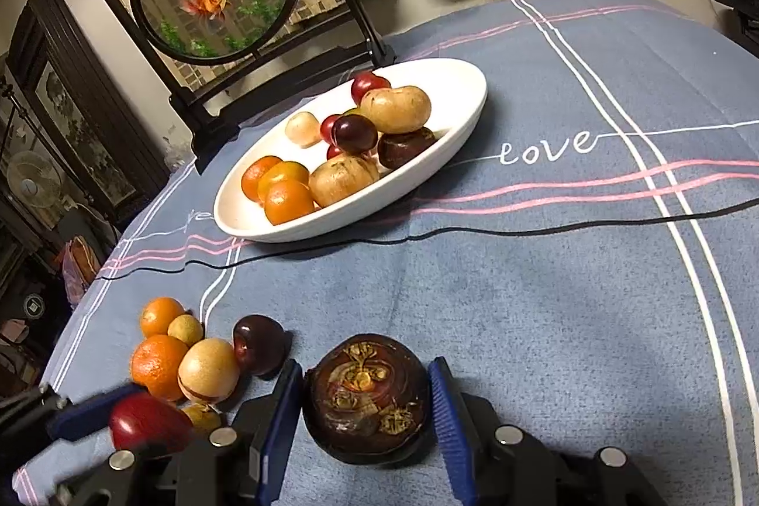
Out of the dark brown round fruit seen at [367, 405] and the dark red fruit seen at [364, 81], the one further from the camera is the dark red fruit.
Measured across, the dark brown round fruit seen at [367, 405] comes to 4.0 centimetres.
